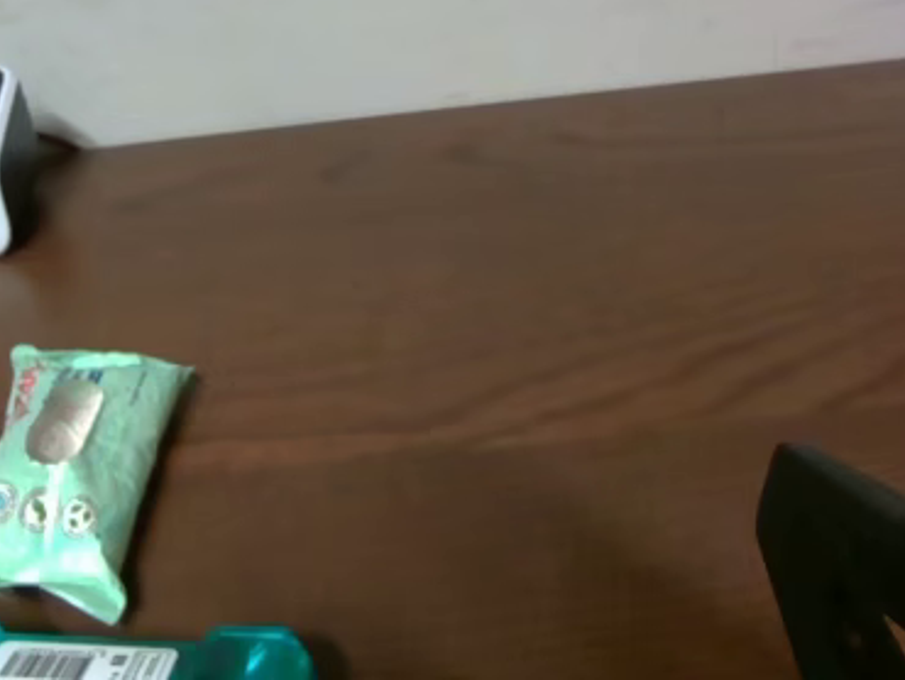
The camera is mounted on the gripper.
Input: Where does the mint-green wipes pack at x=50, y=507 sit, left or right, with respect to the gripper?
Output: left
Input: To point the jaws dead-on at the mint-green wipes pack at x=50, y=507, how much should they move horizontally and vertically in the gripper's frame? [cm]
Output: 10.4 centimeters left; 13.0 centimeters down
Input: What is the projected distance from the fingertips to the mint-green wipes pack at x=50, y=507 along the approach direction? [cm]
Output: 13.9 centimeters
